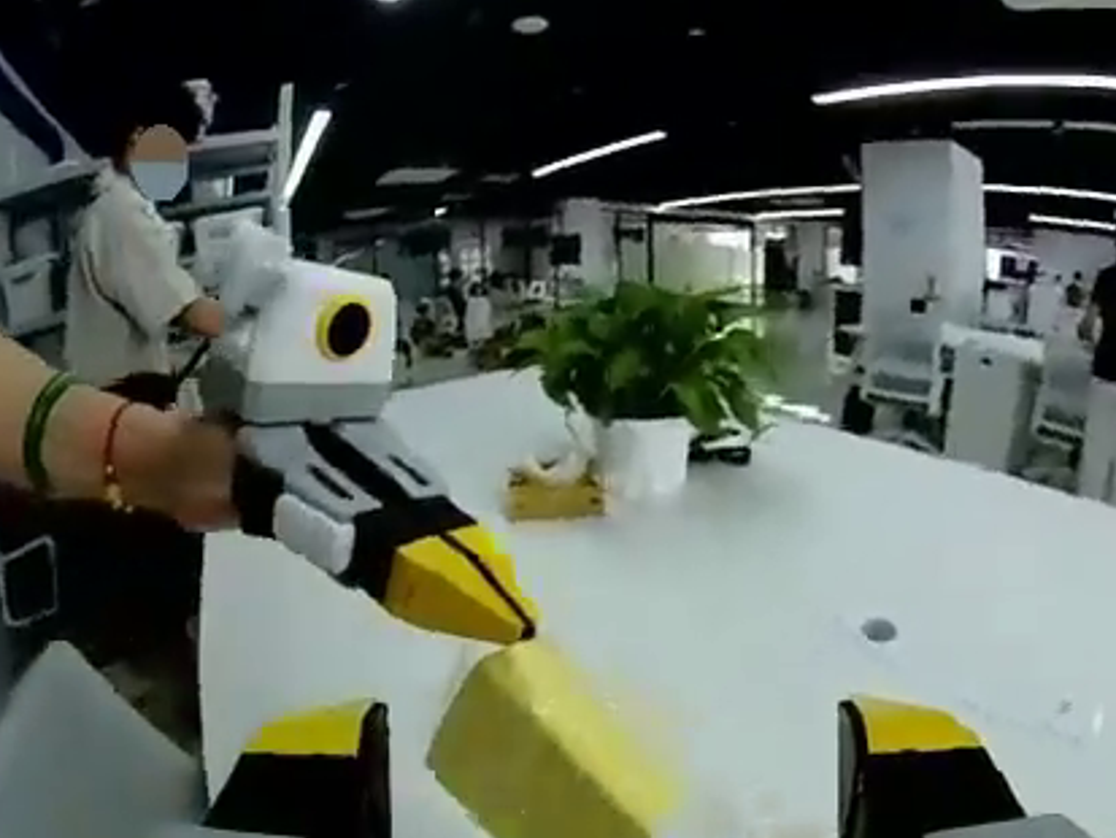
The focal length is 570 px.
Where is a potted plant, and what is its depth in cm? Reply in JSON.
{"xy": [666, 366], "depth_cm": 76.9}
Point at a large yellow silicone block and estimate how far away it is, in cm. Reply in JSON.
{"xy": [528, 750], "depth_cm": 17.1}
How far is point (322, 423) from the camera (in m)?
0.221
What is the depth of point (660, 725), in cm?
42.0
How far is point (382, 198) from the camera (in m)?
5.331
